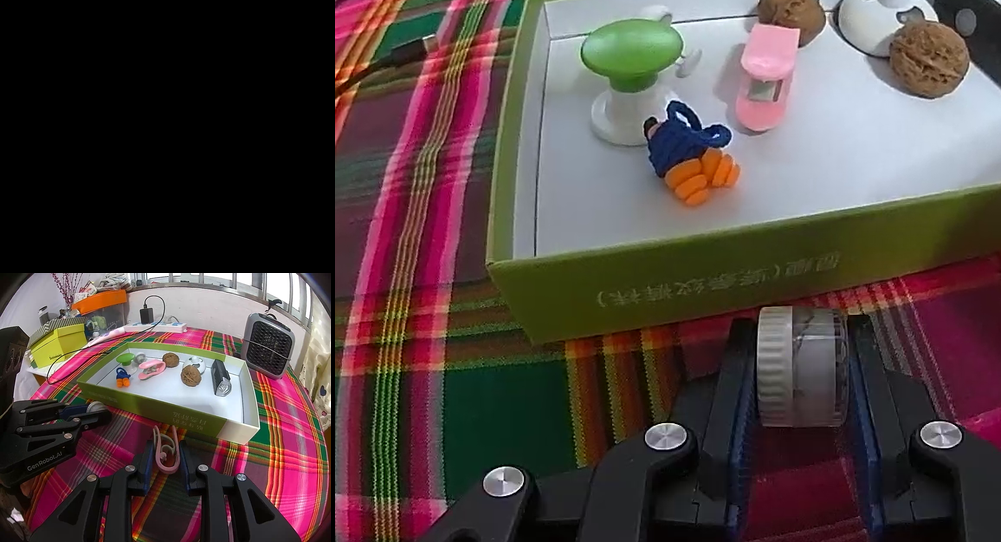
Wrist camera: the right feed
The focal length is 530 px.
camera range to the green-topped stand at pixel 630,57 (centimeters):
15
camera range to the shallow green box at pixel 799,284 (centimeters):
13
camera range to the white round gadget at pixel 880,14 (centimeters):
19
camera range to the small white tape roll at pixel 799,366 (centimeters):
10
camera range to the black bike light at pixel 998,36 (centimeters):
17
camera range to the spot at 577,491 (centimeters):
8
